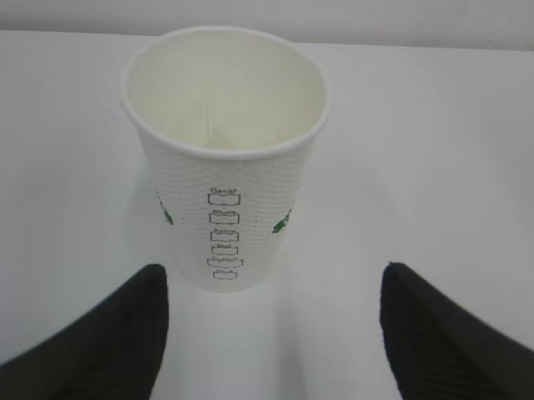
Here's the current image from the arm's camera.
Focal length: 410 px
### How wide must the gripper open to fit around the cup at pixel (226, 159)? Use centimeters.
7.2 centimeters

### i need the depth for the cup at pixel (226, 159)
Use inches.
The depth is 5.3 inches.

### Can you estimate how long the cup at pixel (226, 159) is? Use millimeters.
Best guess, 110 millimeters.

